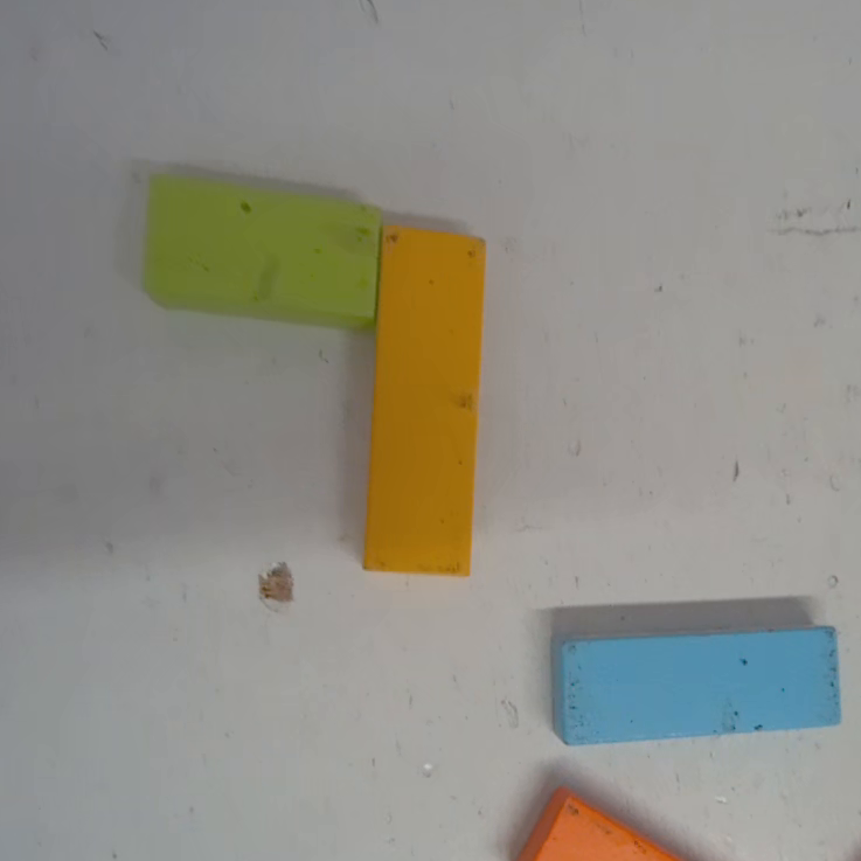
From the image, the width of the yellow-orange block at [429, 265] is estimated at 1 inch.
The true length of the light blue block at [678, 684], not its pixel size, is 3 inches.
In the real world, the longest dimension of the yellow-orange block at [429, 265] is about 4 inches.
Looking through the camera, the yellow-orange block at [429, 265] is about 9 inches away.
The camera is separated from the light blue block at [678, 684] by 9 inches.
